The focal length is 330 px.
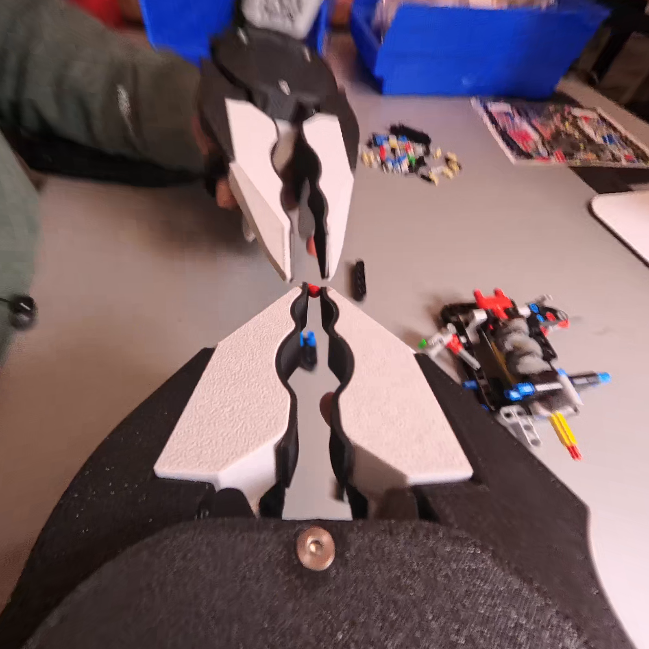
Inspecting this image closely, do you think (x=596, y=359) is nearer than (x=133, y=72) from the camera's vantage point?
Yes

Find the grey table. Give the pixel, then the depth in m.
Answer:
(138, 266), 0.251 m

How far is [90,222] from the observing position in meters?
0.273

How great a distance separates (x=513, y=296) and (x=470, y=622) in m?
0.265

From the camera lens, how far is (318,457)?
184 mm

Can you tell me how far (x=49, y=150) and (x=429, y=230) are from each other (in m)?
0.363

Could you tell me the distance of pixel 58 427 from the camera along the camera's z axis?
0.180 metres

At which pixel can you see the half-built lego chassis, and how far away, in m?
(519, 355), 0.201 m

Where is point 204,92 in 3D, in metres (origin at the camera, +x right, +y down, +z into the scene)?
(-0.064, -0.123, 0.169)

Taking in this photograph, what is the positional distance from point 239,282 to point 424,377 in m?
0.193

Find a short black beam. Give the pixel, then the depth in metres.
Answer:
(358, 281), 0.250 metres

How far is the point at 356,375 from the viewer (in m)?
0.088

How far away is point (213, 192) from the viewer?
11.44 inches

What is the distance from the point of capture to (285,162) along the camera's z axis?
0.215 meters

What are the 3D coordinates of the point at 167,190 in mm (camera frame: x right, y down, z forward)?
(-150, -128, 306)

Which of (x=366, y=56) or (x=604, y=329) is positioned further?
(x=366, y=56)

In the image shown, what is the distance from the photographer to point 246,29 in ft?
0.620

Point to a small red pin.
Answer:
[313, 288]

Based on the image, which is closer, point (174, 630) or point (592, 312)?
point (174, 630)

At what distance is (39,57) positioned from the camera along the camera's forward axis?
0.260m

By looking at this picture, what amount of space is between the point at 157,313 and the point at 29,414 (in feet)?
0.292

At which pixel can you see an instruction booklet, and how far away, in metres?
(561, 135), 0.434 metres
